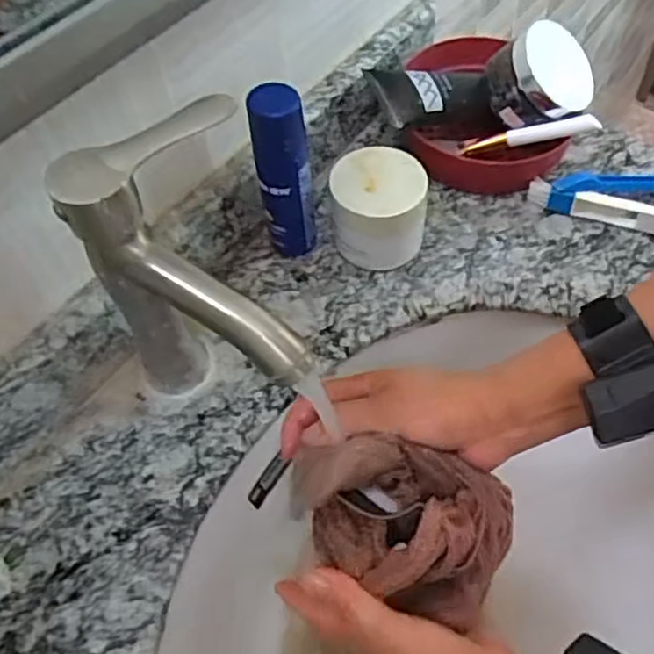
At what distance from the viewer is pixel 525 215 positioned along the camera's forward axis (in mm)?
522

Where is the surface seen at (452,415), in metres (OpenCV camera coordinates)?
(0.071, 0.050, 0.376)

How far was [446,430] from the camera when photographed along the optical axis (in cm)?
37.6

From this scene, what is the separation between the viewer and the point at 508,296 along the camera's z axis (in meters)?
0.486

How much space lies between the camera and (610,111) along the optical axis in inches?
70.18

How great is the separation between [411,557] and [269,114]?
0.853ft

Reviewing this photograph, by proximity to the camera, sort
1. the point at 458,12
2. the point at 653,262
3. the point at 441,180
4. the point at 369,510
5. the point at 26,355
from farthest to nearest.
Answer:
the point at 458,12, the point at 441,180, the point at 653,262, the point at 26,355, the point at 369,510

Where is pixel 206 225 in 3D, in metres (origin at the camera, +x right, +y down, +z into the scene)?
(-0.075, -0.066, 0.465)

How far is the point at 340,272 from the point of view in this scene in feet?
1.645

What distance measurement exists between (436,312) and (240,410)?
0.152m

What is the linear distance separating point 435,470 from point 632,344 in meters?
0.126

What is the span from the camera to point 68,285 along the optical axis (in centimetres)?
41.9

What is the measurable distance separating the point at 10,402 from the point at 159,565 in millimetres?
120

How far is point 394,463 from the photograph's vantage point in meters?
0.367

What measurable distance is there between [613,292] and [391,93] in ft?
0.718

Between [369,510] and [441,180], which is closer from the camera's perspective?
[369,510]

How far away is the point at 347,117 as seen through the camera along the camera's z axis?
0.554 m

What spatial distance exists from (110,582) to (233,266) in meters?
0.221

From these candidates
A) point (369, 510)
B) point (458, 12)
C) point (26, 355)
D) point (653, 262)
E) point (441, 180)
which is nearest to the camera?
point (369, 510)

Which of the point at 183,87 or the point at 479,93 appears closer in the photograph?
the point at 183,87

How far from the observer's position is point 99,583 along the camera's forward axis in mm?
393

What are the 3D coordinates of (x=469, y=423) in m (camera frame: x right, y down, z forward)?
(0.080, 0.054, 0.375)

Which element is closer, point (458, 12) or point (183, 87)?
point (183, 87)
